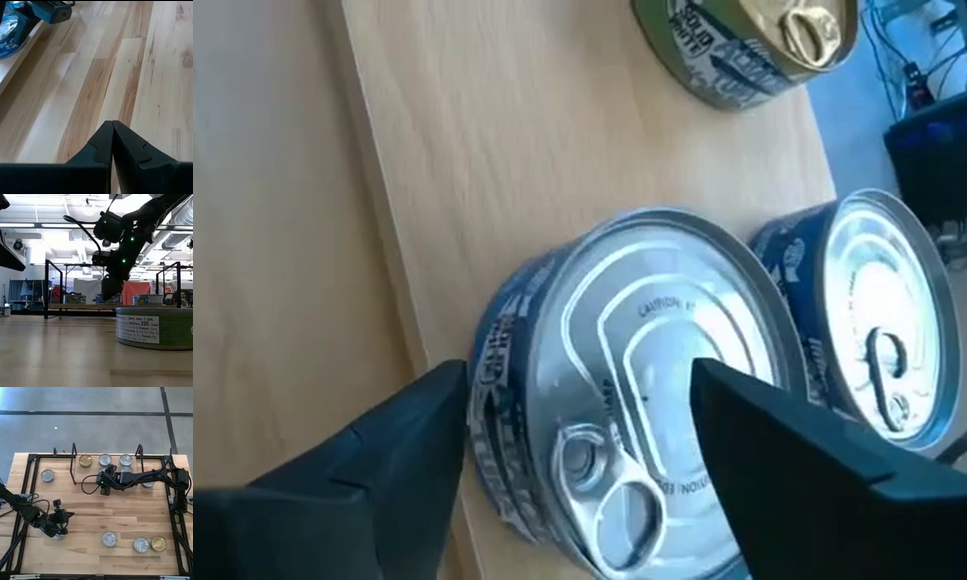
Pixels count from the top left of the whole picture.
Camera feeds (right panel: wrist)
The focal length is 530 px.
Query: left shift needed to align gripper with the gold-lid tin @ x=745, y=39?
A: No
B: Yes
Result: A
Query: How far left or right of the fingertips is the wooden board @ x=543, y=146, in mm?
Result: 9 mm left.
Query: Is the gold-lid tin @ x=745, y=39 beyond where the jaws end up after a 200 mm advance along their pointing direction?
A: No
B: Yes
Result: A
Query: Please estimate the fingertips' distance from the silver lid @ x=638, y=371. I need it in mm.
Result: 11 mm.
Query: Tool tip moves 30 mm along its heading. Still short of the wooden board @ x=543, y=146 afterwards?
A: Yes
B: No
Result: A
